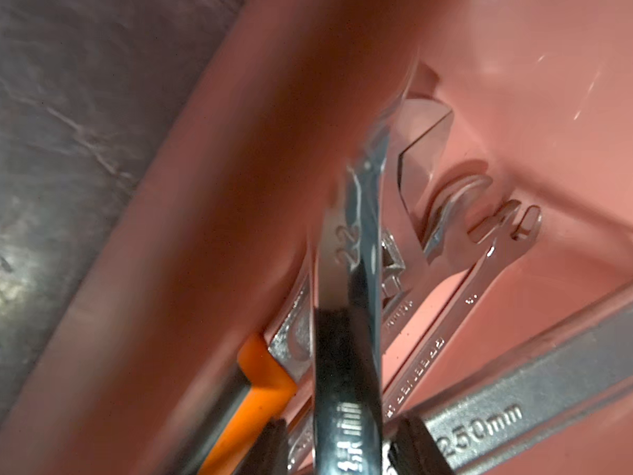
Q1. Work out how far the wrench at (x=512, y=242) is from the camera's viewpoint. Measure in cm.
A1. 14.3 cm.

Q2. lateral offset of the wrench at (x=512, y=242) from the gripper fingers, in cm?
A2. Right: 6.9 cm.

